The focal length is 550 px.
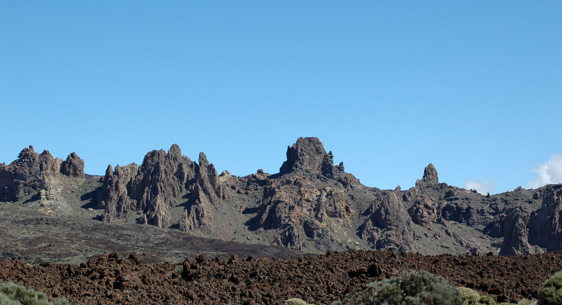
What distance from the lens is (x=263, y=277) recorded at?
29.0m

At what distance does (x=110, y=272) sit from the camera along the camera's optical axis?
1088 inches

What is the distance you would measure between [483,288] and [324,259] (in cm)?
904

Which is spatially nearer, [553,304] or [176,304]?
[553,304]

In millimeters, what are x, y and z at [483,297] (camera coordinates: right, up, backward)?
(8873, -6364, -24000)

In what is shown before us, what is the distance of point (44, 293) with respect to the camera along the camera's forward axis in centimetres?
2067

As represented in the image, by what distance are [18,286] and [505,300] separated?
20330 millimetres

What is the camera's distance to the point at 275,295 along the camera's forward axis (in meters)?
26.6

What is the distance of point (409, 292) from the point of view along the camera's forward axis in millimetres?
20484

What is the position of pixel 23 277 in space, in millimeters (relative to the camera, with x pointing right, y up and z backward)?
(-12036, -5834, -25531)

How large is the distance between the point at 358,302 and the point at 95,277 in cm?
1337

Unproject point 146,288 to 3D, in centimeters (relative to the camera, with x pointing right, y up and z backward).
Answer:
(-650, -655, -2639)

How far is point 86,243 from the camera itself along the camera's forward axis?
79000mm

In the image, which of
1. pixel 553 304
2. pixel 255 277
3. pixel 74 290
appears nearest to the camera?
pixel 553 304

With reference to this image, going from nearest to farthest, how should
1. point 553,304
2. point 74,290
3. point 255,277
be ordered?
point 553,304 < point 74,290 < point 255,277

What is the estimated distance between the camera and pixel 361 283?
27531 millimetres

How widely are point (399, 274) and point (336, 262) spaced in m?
9.36

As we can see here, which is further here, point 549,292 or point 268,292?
point 268,292

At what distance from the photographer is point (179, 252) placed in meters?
79.8

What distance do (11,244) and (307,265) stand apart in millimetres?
52716

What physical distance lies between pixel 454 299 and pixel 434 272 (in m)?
9.08

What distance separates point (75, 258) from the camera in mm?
61562

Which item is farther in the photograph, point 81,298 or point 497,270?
point 497,270
